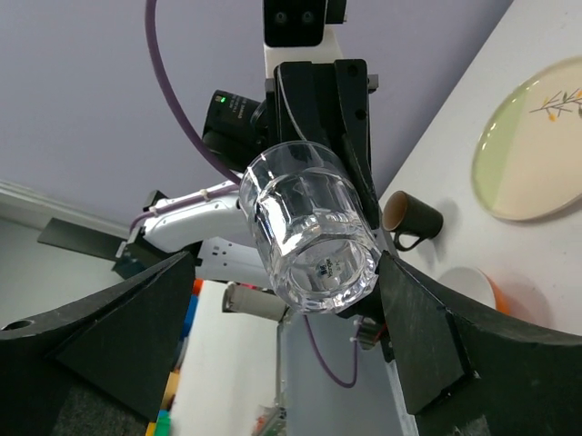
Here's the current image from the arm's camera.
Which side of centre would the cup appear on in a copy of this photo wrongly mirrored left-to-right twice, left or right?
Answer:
Right.
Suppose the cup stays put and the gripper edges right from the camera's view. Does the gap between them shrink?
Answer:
Yes.
